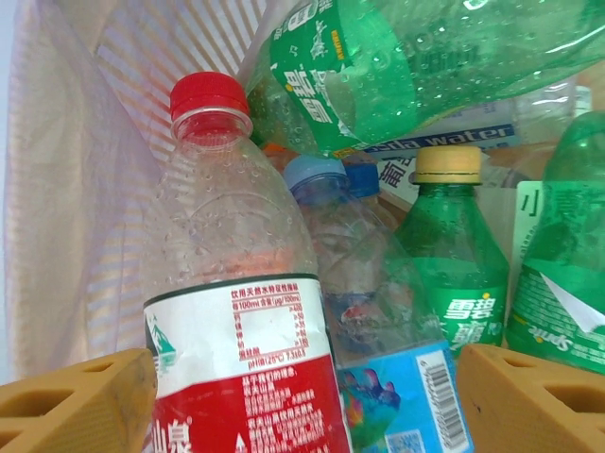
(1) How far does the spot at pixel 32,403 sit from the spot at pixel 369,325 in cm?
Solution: 10.3 cm
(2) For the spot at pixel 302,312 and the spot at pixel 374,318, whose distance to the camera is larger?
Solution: the spot at pixel 374,318
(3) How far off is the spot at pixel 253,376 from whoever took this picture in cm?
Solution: 9.8 cm
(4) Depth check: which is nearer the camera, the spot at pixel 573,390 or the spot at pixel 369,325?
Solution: the spot at pixel 573,390
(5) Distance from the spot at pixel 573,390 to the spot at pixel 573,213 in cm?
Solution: 11.0 cm
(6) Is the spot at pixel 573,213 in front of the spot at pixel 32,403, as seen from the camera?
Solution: no
